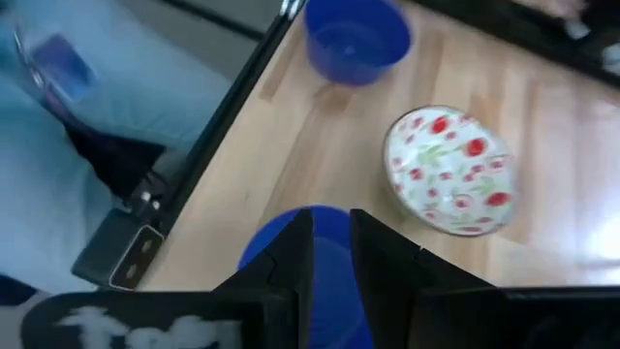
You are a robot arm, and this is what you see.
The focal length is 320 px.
what's the forward distance to the top blue bowl near (358, 29) from the fingertips along the gripper's pointing direction About 29.6 centimetres, forward only.
In the tool frame, what's the up-or-down component of the offset to the top blue bowl near (358, 29) from the tool axis? About 8.5 centimetres up.
How much reach is still needed along the approach axis to get level with the patterned bowl near (447, 158)? I'd say 20.1 centimetres.
